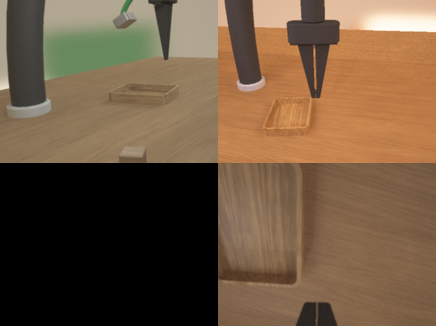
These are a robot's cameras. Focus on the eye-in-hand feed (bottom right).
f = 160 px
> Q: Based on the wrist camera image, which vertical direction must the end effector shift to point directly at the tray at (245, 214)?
The gripper should go up.
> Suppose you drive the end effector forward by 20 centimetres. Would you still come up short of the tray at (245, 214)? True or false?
false
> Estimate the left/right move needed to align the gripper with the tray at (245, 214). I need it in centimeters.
Roughly 7.4 centimetres to the left.
